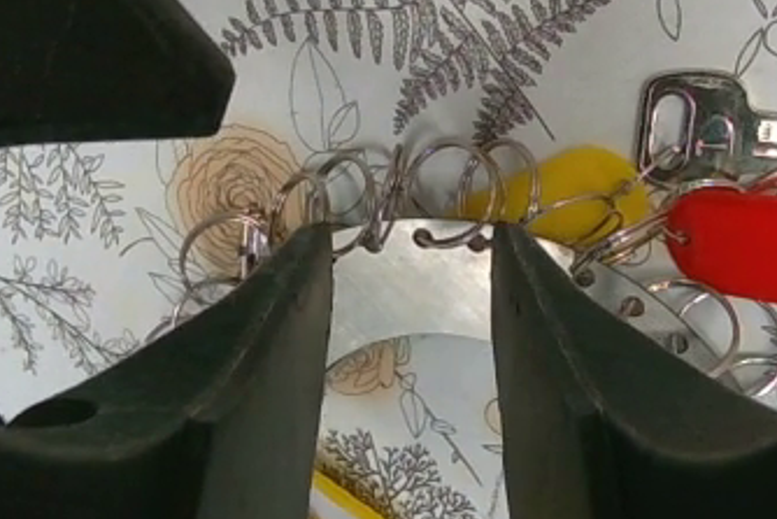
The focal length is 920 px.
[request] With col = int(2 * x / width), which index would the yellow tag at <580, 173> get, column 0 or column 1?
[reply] column 1
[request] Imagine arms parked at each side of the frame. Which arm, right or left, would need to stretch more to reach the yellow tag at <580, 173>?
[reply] left
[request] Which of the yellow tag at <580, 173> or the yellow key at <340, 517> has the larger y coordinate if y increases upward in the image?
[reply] the yellow tag
